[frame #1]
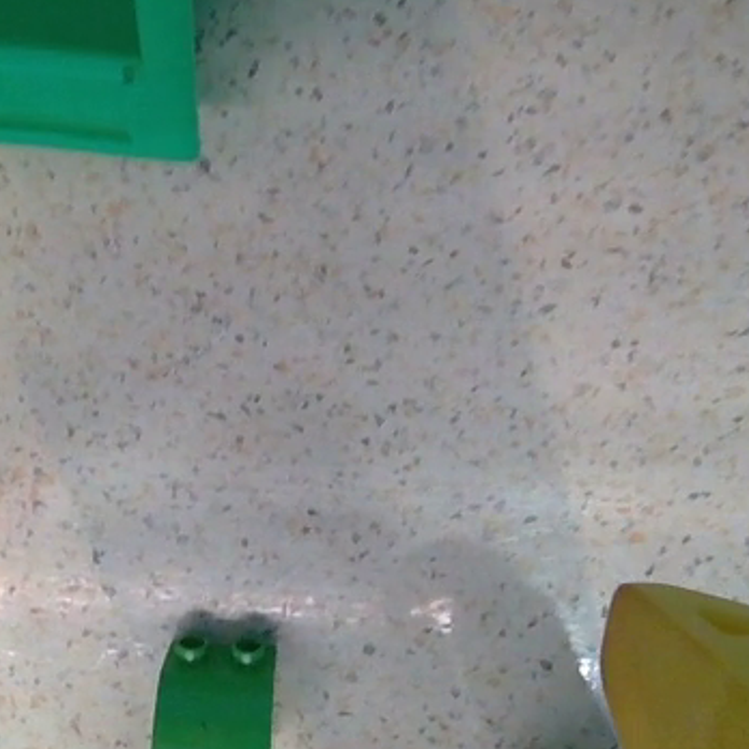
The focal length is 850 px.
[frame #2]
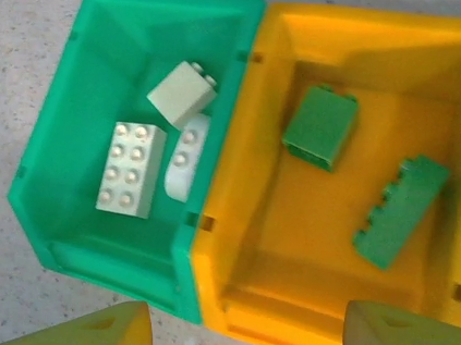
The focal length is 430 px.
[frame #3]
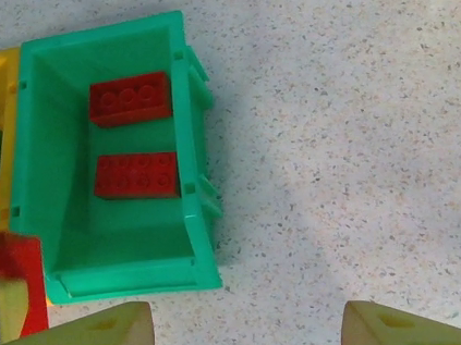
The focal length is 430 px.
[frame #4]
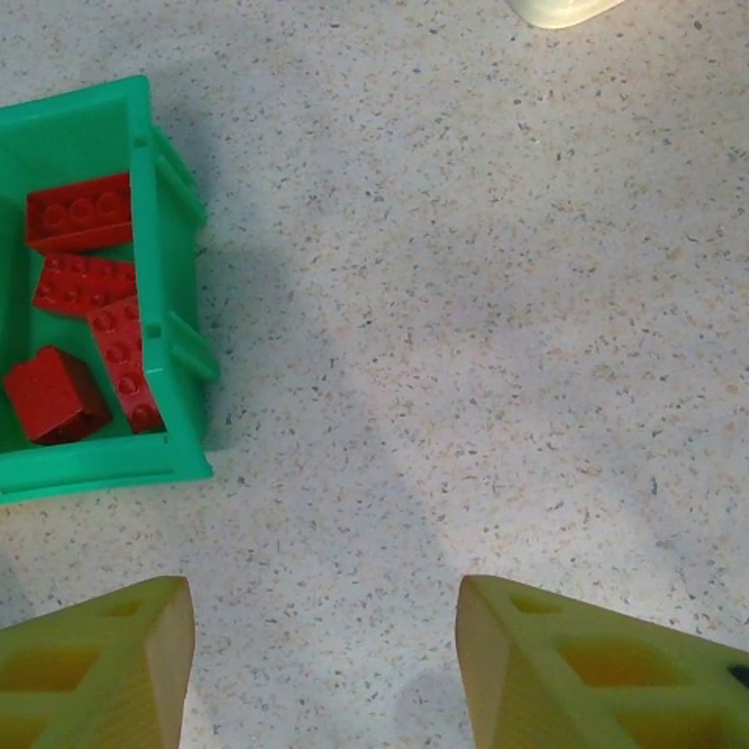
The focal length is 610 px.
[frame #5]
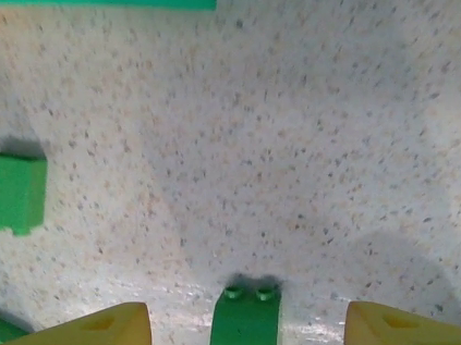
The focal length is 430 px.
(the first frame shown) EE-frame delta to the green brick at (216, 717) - left by 17 millimeters; down by 122 millimeters; forward by 84 millimeters
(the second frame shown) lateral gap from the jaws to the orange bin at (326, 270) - right by 50 millimeters
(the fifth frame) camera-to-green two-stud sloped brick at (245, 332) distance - 199 millimeters
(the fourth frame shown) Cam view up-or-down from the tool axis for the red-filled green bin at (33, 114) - up
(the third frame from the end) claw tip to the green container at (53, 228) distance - 236 millimeters
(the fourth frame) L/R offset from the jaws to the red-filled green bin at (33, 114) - left by 135 millimeters
